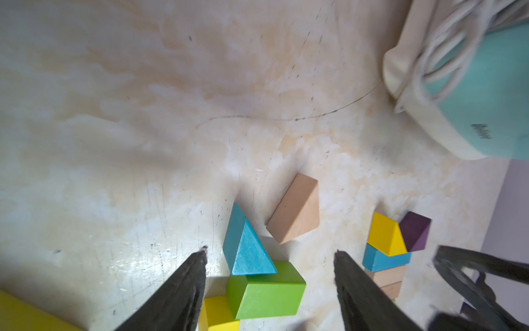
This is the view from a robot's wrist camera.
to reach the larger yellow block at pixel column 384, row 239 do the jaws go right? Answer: yes
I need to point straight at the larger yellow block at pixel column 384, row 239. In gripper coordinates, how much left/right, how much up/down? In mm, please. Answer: 146 millimeters to the right; 98 millimeters down
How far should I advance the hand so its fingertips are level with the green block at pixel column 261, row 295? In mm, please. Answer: 21 millimeters
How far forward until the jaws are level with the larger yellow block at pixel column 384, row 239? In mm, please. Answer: 98 millimeters
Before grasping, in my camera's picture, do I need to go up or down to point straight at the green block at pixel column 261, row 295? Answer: down
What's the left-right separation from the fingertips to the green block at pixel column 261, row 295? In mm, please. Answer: 4 millimeters to the left
